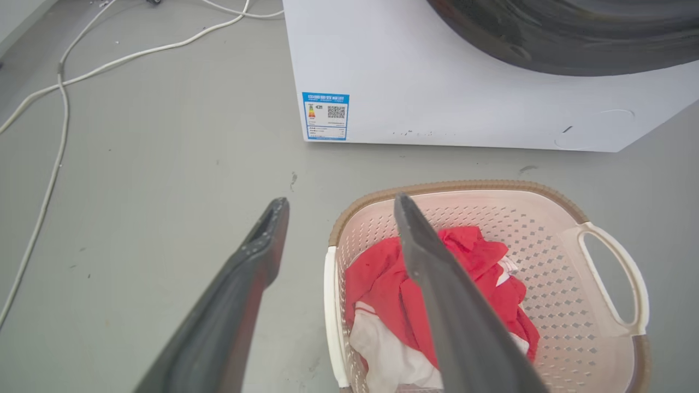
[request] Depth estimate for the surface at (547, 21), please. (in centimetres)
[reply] 24.7 centimetres
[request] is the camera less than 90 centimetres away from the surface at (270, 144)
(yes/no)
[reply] Yes
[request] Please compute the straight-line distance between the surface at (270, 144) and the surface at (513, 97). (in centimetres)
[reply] 42.8 centimetres
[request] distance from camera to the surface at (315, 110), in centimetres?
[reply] 42.2 centimetres
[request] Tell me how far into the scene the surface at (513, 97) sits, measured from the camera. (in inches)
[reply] 15.2 inches
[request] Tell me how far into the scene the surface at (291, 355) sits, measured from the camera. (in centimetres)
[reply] 36.1 centimetres
